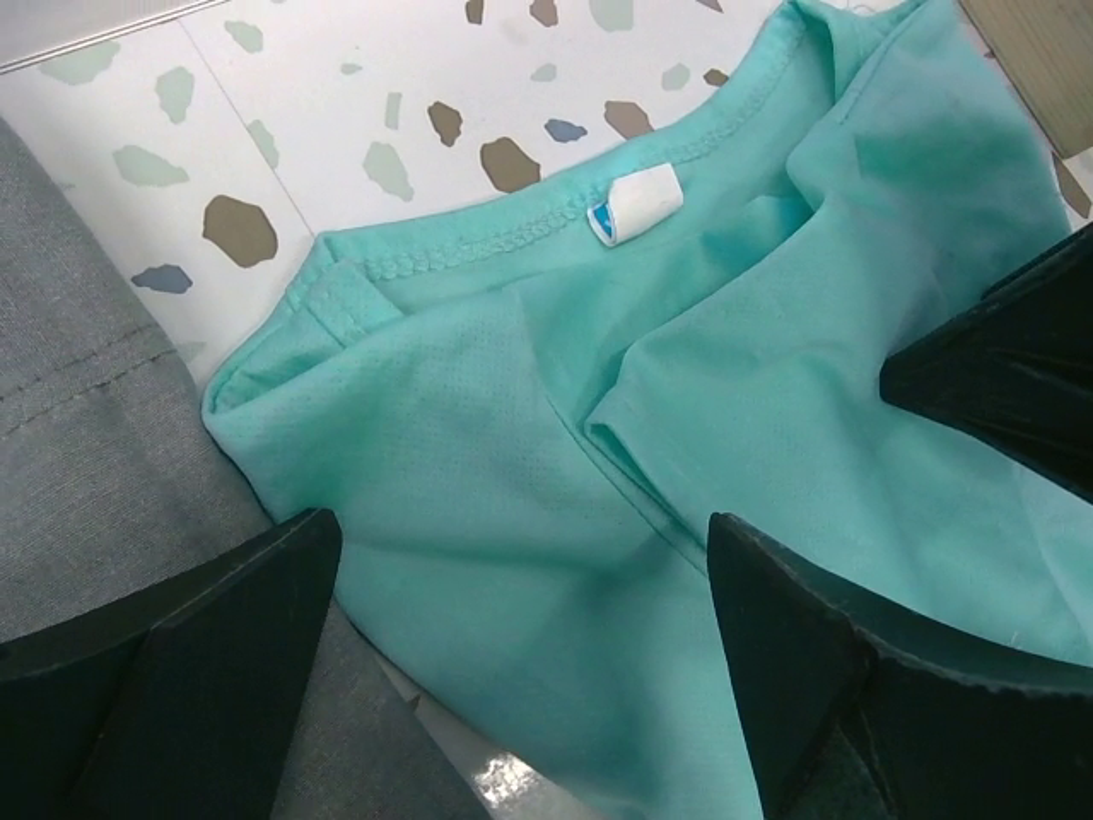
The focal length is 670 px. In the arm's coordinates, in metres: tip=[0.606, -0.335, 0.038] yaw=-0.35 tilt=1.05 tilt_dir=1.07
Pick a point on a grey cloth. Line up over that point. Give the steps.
Grey cloth: at (120, 494)
Spot straight below the gripper: (512, 526)
Gap right in the picture ≈ -0.078 m
Gap up in the picture ≈ 0.004 m
Picture right, in the arm's axes = (cos(yaw), sin(yaw)) = (cos(-0.35), sin(-0.35)) = (0.939, -0.343)
Picture up, in the arm's axes = (-sin(yaw), cos(yaw)) = (0.343, 0.939)
Move = gap right × picture right + gap up × picture up = -0.078 × (0.939, -0.343) + 0.004 × (0.343, 0.939) = (-0.072, 0.031) m
Target = tip + move = (0.606, -0.335) + (-0.072, 0.031) = (0.534, -0.304) m
Length of the move = √((-0.072)² + 0.031²) = 0.078 m
Lined up before moving (within 0.02 m)? 0.078 ≥ 0.02, so no
